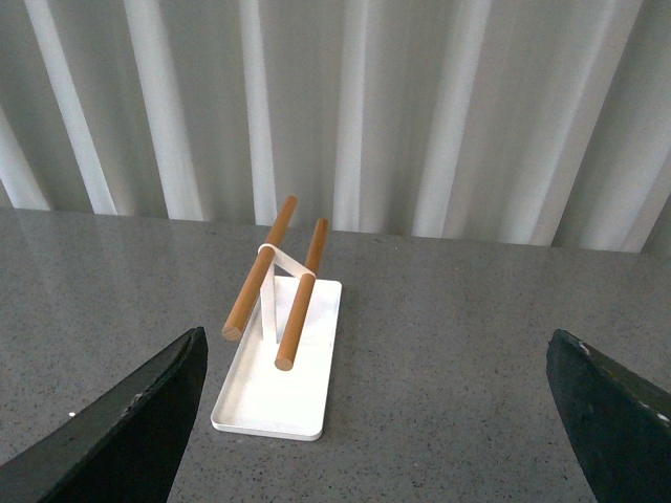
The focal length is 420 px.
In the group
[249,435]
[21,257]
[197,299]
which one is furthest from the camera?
[21,257]

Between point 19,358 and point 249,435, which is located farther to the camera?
point 19,358

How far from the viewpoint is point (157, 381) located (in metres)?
0.08

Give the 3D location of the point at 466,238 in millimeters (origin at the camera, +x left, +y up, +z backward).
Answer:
(-234, 34, -744)

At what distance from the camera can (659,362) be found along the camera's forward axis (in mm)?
494

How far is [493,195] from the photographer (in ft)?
2.31

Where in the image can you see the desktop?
[451, 356]

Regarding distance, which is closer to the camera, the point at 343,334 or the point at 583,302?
the point at 343,334

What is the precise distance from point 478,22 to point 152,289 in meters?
0.55

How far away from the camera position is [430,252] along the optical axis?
69.1cm

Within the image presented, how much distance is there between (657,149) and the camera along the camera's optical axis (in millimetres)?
603

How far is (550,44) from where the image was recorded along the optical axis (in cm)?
56.6

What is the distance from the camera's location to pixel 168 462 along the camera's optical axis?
3.23 inches

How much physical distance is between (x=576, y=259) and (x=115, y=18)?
2.632 ft

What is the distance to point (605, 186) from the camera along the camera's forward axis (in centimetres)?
67.6

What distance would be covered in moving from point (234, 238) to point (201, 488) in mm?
426

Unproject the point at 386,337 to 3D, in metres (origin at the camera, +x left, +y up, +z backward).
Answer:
(-0.062, -0.097, -0.508)

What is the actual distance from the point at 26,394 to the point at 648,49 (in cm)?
86.0
